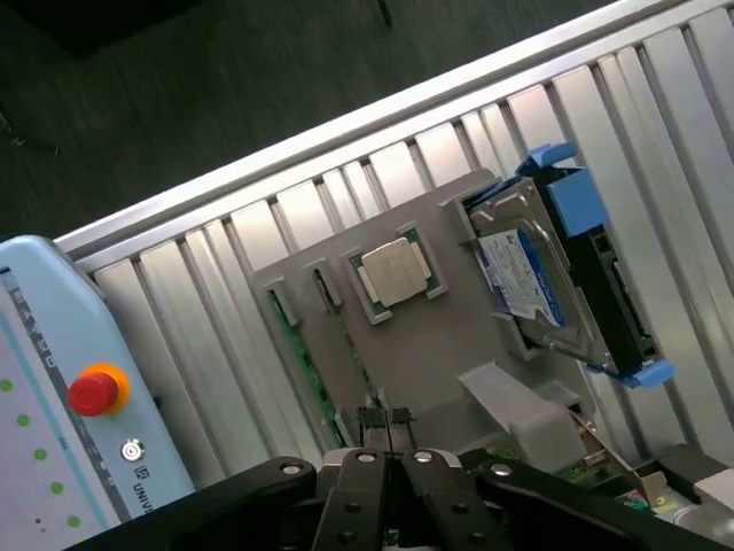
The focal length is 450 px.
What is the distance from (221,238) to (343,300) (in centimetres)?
10.8

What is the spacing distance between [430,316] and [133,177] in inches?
43.97

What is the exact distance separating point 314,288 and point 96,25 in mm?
1283

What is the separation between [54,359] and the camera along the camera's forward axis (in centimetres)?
32.0

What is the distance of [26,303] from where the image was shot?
318mm

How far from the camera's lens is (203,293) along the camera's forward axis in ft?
1.188

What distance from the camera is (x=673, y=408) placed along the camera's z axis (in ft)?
1.201

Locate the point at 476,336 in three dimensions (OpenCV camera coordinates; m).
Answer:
(0.087, 0.044, 0.355)

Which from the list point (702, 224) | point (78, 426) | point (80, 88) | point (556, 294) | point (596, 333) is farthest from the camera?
point (80, 88)

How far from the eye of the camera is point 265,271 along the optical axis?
0.352 meters

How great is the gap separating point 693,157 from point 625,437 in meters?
0.233

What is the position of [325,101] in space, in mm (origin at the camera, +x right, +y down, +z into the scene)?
(-109, -477, 1199)

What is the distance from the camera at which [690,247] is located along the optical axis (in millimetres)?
362

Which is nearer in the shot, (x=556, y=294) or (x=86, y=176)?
(x=556, y=294)

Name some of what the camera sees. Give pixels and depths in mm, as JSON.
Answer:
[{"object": "control box", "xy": [59, 379], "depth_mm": 321}, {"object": "gray holder", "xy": [447, 343], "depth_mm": 354}, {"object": "red stop button", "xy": [94, 392], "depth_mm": 300}]

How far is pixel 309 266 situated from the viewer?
0.331 m

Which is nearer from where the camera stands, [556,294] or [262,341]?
[556,294]

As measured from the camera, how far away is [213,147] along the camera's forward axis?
1196mm
